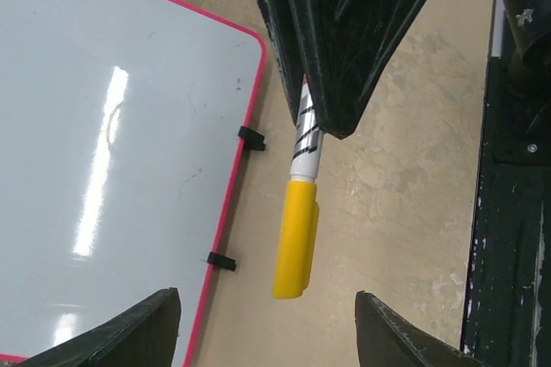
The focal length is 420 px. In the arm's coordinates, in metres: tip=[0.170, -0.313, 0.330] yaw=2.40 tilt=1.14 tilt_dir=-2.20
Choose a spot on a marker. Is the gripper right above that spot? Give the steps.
Marker: pixel (299, 223)
Spot straight below the gripper: (348, 336)
Error right in the image: about 0.015 m (measured parallel to the ground, though from here the point appears left of the landing spot)
Error up in the image: about 0.026 m
Image right, in the arm's axes = (cos(yaw), sin(yaw)) = (cos(2.40), sin(2.40)) = (-0.737, 0.675)
Image up, in the arm's axes = (-sin(yaw), cos(yaw)) = (-0.675, -0.737)
Move = error right * image right + error up * image up = 0.015 * (-0.737, 0.675) + 0.026 * (-0.675, -0.737) = (-0.029, -0.009) m
Goal = tip + move = (0.170, -0.313) + (-0.029, -0.009) = (0.141, -0.322) m
Length of the move = sqrt((-0.029)^2 + (-0.009)^2) = 0.030 m
Lined up (within 0.02 m)? 0.030 >= 0.02, so no
